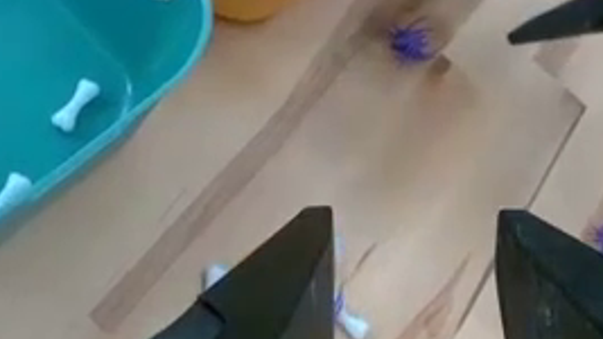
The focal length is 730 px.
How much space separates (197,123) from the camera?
33.9 cm

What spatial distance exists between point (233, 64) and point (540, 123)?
0.579ft

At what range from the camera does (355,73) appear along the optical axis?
14.82 inches

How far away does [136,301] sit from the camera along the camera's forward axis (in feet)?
0.998

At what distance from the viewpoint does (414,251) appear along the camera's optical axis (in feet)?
1.153

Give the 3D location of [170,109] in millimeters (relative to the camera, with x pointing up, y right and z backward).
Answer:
(28, -59, -337)

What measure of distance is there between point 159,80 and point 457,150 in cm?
16.5

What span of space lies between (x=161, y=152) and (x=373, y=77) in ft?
0.388

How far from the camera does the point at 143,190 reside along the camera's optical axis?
0.320m

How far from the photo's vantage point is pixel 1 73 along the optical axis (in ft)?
1.030

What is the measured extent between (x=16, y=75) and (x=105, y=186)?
60 mm

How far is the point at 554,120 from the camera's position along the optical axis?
409mm

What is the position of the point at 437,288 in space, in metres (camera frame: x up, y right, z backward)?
(-0.056, 0.065, -0.349)

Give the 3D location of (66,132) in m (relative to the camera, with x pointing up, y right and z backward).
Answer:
(0.016, -0.098, -0.314)

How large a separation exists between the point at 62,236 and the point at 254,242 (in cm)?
7.9

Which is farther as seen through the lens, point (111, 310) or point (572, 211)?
point (572, 211)

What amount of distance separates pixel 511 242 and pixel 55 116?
25.4cm

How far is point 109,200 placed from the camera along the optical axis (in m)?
0.314

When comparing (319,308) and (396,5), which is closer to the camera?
(319,308)

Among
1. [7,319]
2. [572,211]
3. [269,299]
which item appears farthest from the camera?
[572,211]

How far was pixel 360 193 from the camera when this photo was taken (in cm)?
35.3

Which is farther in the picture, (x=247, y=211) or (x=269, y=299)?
(x=247, y=211)

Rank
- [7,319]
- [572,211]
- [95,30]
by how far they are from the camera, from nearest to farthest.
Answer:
[7,319], [95,30], [572,211]
